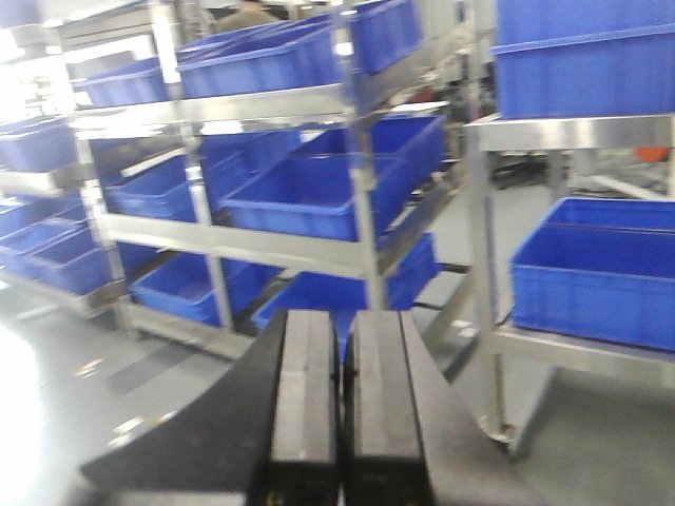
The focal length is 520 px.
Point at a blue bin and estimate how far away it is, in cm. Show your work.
Position in the image: (622, 73)
Opposite edges: (584, 35), (592, 115)
Size in the image = sqrt((592 - 584)^2 + (115 - 35)^2) = 80 px
Real size ≈ 15.2 cm
Depth = focal length * real size / size in the image = 520 * 15.2 / 80 = 98.8 cm
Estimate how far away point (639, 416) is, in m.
1.418
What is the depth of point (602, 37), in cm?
97.6
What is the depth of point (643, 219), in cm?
160.1
